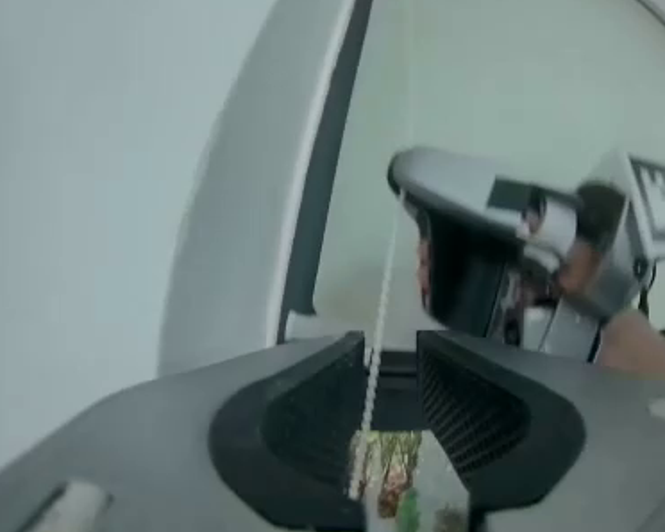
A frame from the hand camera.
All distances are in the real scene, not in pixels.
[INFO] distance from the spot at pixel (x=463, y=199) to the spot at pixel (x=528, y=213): 35 mm
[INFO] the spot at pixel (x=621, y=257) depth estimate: 95 mm
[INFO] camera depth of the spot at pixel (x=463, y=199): 123 mm
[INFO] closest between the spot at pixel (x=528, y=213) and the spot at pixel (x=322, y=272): The spot at pixel (x=528, y=213)
